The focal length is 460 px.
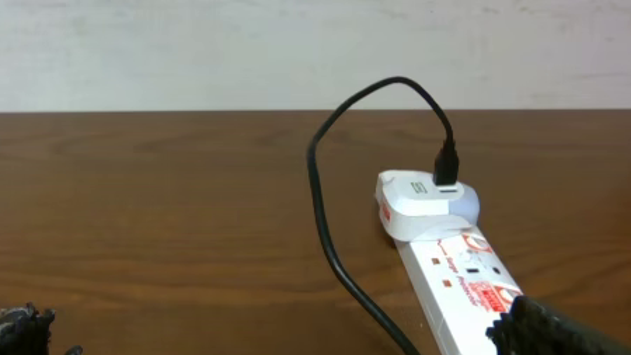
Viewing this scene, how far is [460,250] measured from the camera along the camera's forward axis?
0.35 meters

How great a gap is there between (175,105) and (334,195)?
0.28 meters

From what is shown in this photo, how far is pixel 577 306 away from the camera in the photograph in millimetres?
345

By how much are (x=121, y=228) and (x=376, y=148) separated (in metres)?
0.29

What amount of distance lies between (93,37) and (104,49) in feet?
0.06

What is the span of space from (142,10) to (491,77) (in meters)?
0.46

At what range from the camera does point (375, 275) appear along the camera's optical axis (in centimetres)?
35.5

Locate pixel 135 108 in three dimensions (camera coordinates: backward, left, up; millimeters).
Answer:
(-594, 244, 93)

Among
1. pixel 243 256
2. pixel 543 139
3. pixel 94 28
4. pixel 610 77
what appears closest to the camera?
pixel 243 256

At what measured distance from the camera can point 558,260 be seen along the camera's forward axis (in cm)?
38.9

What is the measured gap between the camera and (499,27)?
23.73 inches

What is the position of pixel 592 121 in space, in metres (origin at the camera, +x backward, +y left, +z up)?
(-0.639, -0.361, 0.073)

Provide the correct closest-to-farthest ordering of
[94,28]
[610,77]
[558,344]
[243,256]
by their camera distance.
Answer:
[558,344]
[243,256]
[94,28]
[610,77]

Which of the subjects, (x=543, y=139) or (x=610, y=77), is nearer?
(x=543, y=139)

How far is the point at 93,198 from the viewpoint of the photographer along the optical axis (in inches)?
16.43

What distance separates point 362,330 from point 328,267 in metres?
0.06

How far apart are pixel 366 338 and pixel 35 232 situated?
11.37 inches

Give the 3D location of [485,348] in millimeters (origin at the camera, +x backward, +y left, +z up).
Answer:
(-275, -98, -100)

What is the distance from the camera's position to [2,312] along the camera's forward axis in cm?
29.3

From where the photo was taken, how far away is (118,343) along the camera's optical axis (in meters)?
0.28

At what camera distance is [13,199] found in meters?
0.41

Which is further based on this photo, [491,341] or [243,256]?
[243,256]
